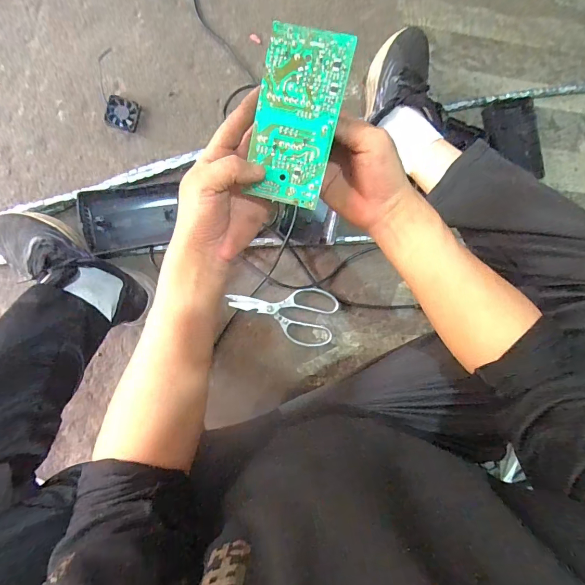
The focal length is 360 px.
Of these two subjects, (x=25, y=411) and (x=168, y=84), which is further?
(x=168, y=84)

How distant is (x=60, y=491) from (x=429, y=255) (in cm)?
41.2

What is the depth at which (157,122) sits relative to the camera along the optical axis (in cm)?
62.3

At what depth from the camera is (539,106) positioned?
71.2 cm

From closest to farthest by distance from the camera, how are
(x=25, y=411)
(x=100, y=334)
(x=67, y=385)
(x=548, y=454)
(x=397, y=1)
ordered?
1. (x=548, y=454)
2. (x=25, y=411)
3. (x=67, y=385)
4. (x=100, y=334)
5. (x=397, y=1)

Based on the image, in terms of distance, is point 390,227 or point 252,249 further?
point 252,249

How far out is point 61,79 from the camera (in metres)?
0.60

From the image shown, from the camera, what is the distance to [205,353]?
0.34 metres

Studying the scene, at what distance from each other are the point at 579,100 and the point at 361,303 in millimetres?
626

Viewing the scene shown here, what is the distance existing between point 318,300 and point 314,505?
0.43 m

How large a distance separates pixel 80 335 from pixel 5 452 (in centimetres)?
15.8

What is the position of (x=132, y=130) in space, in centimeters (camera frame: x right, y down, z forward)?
(-27.5, -27.8, 61.4)

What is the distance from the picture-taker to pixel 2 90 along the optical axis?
0.58 metres

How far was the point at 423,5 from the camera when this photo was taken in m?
0.69

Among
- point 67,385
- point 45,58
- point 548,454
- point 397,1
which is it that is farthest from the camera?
point 397,1

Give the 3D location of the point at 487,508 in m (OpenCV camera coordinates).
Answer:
(0.112, 0.124, 0.204)

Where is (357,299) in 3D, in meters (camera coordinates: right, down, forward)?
(0.124, 0.012, 0.677)

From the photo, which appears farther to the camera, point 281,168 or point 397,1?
point 397,1

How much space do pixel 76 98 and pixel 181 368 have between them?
55.1 cm

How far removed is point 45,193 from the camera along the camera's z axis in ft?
1.96

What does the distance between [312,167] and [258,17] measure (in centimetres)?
52.4

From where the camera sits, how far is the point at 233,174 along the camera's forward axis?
0.29 meters

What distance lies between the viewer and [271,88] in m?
0.30
